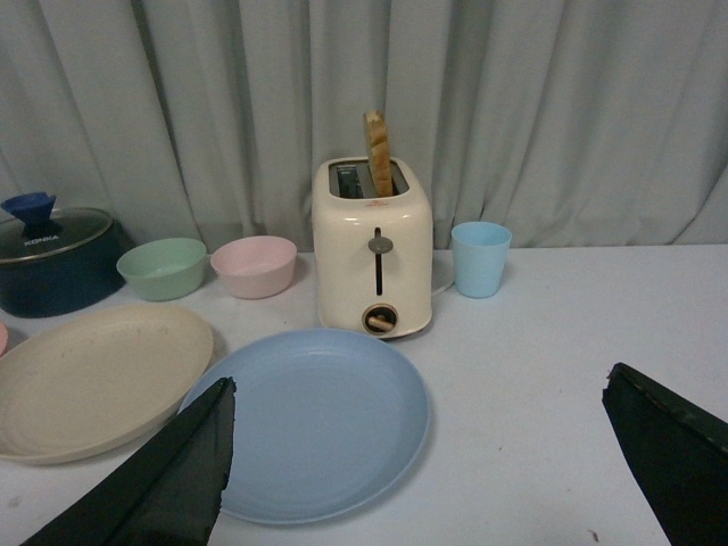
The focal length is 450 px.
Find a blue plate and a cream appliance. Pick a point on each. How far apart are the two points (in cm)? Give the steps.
Blue plate: at (332, 404), depth ≈ 43.6 cm
Cream appliance: at (372, 239), depth ≈ 44.1 cm
Gap across the image ≈ 16.4 cm
Depth gap = 44.1 - 43.6 = 0.5 cm
Straight-line distance = √(gap across the image² + depth gap²) = √(16.4² + 0.5²) = 16.4 cm
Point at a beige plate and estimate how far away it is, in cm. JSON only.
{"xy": [97, 380], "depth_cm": 47.3}
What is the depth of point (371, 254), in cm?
45.7
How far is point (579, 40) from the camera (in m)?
0.539
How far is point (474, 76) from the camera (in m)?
0.564
